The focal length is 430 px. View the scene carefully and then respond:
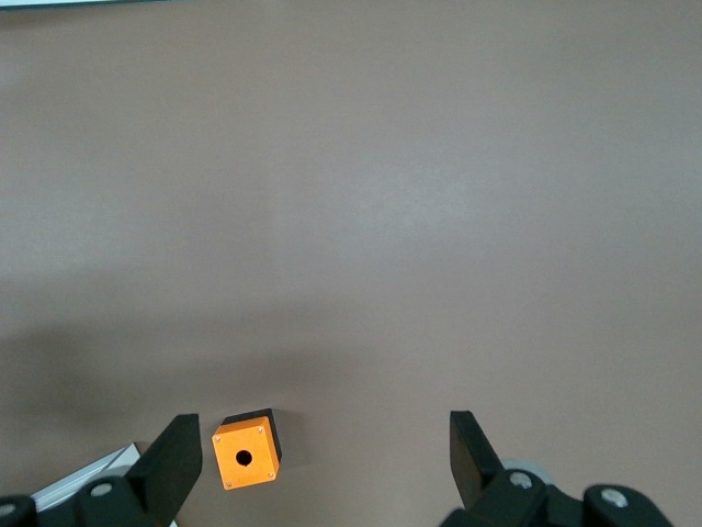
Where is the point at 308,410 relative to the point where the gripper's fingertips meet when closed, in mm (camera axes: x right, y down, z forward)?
(-56, 156, 467)

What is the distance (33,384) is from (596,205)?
0.871 metres

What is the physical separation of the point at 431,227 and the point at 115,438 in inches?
22.23

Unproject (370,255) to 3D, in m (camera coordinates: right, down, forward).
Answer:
(0.024, -0.014, 0.619)

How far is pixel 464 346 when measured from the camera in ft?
2.063

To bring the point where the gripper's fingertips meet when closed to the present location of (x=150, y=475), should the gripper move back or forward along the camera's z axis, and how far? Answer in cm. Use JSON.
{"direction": "back", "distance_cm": 4.9}

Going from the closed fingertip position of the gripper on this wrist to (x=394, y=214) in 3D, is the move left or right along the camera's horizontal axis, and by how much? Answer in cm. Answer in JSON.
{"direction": "right", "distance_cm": 7.0}

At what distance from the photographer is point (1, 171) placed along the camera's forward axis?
60.3cm

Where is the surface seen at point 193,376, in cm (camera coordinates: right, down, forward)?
(-23.7, 16.4, 62.5)

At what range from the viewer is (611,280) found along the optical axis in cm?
62.6

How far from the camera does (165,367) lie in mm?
624

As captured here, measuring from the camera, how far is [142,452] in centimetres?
62.9

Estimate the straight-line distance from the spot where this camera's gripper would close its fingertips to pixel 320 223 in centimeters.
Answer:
46.8

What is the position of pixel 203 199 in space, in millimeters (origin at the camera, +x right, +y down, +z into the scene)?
(-216, -95, 610)

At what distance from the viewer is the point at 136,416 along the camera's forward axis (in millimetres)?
628

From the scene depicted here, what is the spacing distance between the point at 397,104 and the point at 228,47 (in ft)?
0.829

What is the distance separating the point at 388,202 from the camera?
61.4 centimetres

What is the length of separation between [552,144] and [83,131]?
67.5 centimetres

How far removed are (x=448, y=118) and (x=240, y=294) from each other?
0.394 meters

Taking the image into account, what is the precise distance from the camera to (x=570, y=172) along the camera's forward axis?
2.020 feet

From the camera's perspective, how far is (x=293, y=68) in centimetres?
60.1

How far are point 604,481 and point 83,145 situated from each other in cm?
92.3
